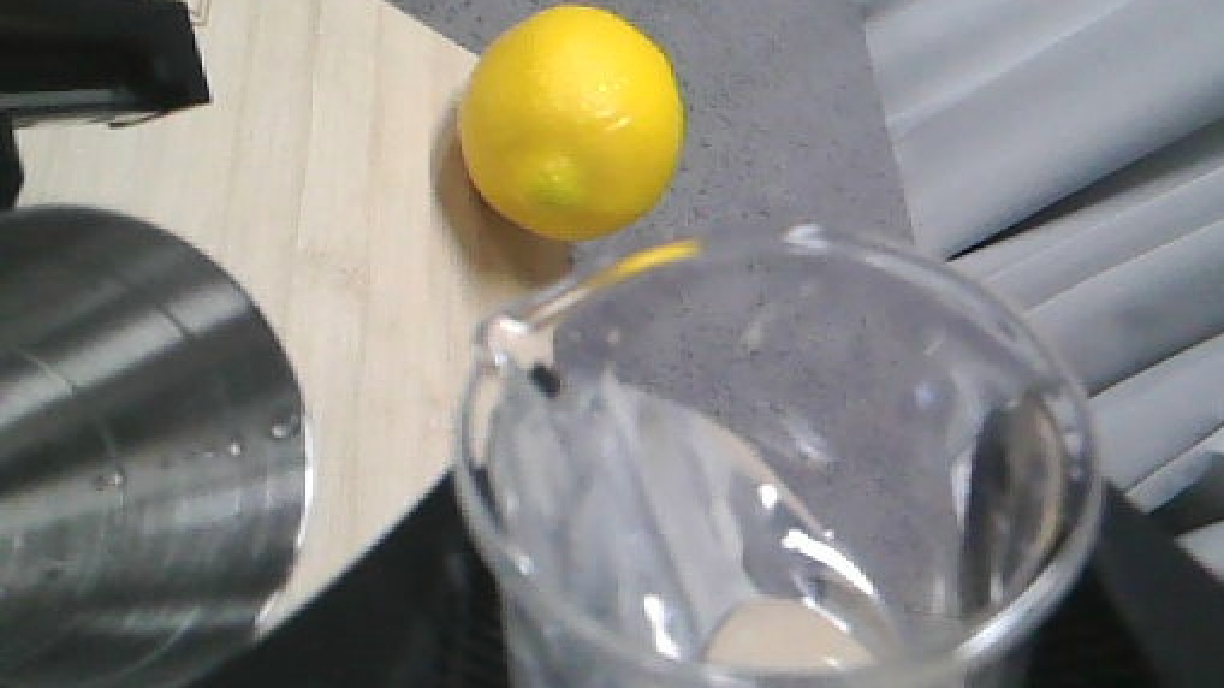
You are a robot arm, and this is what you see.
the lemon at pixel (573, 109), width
roughly 6.4 cm
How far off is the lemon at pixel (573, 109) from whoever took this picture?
roughly 32.2 cm
